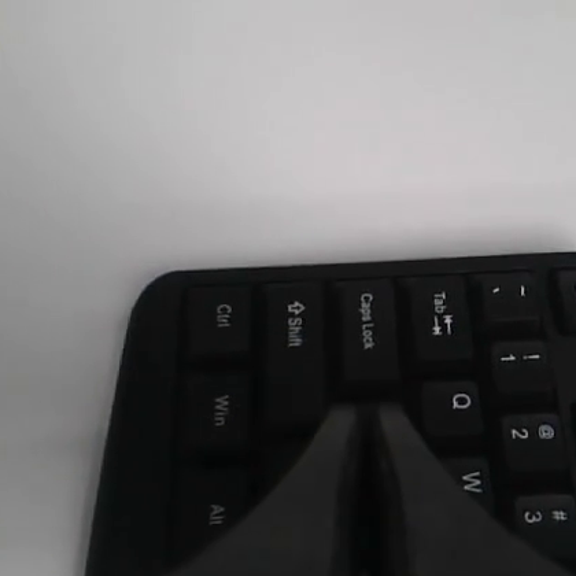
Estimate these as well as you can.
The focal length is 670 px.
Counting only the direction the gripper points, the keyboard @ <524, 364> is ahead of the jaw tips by 0.05 m.
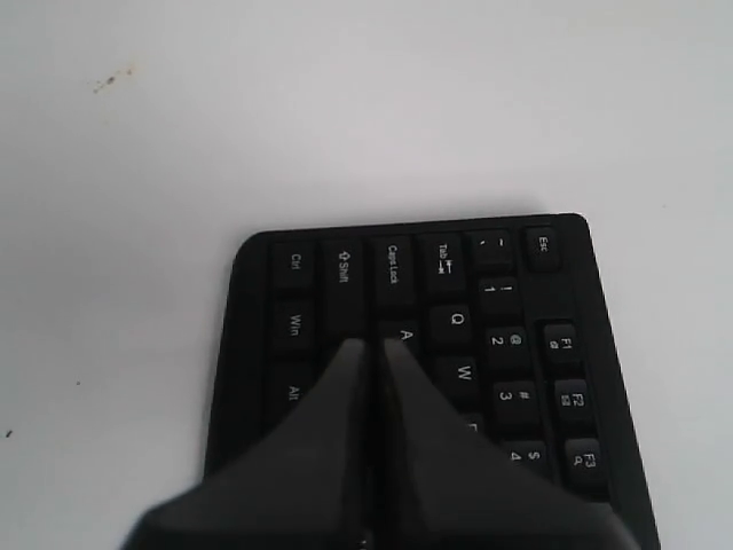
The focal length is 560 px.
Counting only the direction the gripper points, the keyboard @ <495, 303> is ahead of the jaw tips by 0.08 m.
